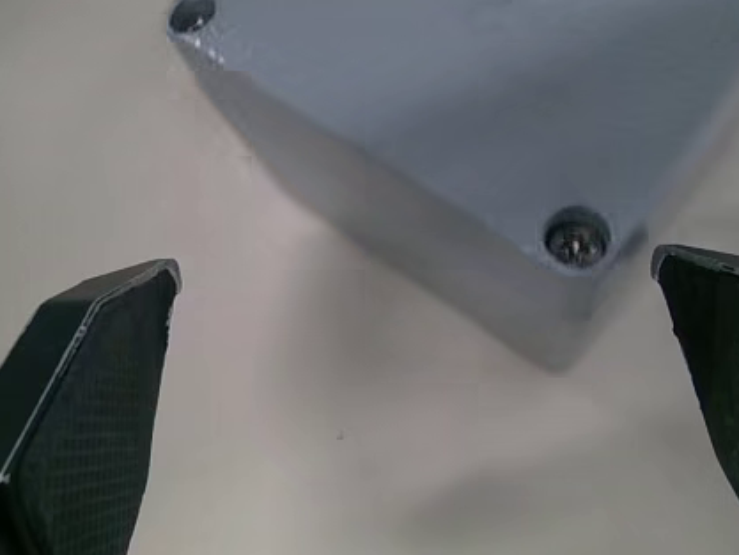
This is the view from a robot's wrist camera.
Q: Give me the range from the camera to the flat grey metal lid near column 507, row 13. I need it in inches.
A: 3.9 inches
Q: What is the range offset of point column 378, row 348 behind point column 690, row 284 in inches?
A: 2.2 inches
Q: How far into the scene is point column 404, row 77, counting from the camera in inches?
A: 3.9 inches
Q: distance from camera to point column 482, row 541 in inches?
A: 5.2 inches
Q: I'd like to know how much farther point column 564, row 330 is than point column 93, row 499 from where the camera is. I need it in inches.
A: 1.6 inches
